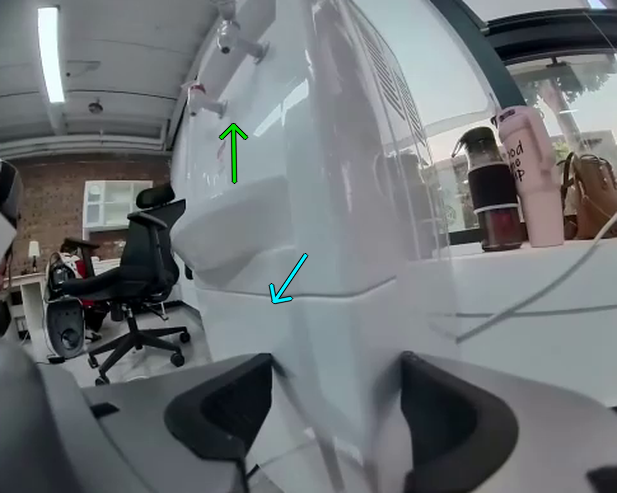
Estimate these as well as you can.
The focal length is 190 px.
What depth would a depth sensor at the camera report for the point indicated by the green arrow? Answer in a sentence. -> The camera sees the point indicated by the green arrow at a depth of 20.5 centimetres.
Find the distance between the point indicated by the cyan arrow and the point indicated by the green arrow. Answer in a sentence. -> The point indicated by the cyan arrow and the point indicated by the green arrow sit about 21.0 centimetres from each other.
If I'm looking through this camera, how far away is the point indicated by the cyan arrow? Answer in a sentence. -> The distance from the camera to the point indicated by the cyan arrow is 10.9 centimetres.
